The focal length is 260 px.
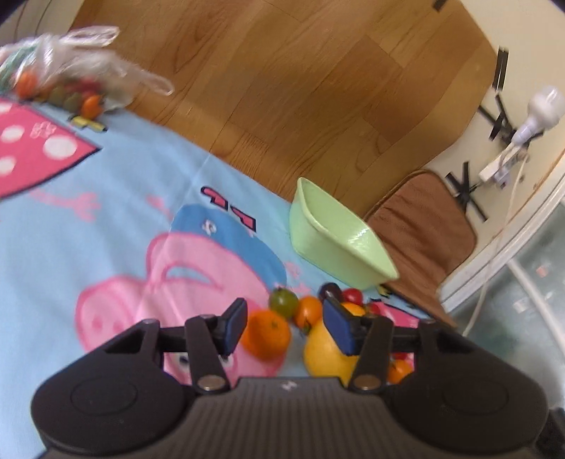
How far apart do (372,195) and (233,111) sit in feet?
1.069

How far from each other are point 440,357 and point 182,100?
0.481 meters

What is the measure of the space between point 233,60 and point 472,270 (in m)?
0.838

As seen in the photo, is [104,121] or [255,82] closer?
[104,121]

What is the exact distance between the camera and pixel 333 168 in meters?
0.493

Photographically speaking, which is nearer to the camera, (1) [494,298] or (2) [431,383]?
(2) [431,383]

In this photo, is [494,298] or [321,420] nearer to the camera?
[321,420]

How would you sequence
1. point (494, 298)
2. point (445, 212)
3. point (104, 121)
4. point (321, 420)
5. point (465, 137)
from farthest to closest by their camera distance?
point (494, 298) → point (445, 212) → point (465, 137) → point (104, 121) → point (321, 420)

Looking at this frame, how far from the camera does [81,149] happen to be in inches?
7.79

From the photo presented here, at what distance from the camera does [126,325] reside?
0.440 ft

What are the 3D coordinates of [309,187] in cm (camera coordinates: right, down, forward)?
(3.5, -9.5, 44.5)

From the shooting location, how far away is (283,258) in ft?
1.003

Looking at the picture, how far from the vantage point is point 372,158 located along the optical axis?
47.8 cm

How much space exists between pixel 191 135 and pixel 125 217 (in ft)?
0.840

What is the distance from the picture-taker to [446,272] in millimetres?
683

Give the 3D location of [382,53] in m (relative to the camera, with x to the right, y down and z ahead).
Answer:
(0.156, -0.316, 0.334)

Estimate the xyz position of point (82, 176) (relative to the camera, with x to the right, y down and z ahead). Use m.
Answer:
(-0.189, -0.061, 0.180)

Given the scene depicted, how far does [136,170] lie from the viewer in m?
0.240

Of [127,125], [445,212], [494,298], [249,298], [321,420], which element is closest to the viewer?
[321,420]

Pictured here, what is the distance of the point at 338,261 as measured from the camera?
33.2 cm

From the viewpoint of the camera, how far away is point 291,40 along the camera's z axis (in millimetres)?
329

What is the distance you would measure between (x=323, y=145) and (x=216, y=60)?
247 millimetres

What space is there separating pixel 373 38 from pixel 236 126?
11.29 inches
